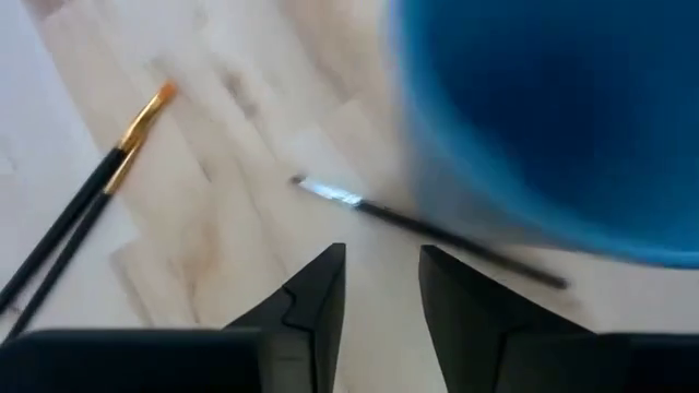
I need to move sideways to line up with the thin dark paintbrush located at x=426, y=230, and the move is 2.7 centimetres to the right.
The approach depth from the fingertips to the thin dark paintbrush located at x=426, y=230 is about 6.0 centimetres.
